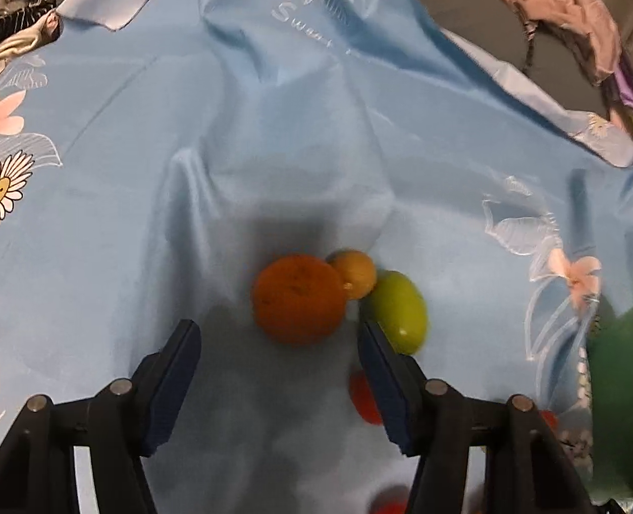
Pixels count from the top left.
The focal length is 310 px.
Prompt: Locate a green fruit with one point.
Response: x=400, y=311

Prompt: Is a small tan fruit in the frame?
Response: yes

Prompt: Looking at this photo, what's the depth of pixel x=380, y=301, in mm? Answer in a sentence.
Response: I'd say 145 millimetres.

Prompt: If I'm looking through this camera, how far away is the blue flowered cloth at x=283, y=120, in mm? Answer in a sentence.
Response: The camera is 198 millimetres from the blue flowered cloth at x=283, y=120.

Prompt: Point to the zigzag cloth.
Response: I don't see any zigzag cloth in this image.

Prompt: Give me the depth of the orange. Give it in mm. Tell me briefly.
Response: Around 124 millimetres.

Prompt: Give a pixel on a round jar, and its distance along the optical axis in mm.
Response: This photo doesn't show any round jar.

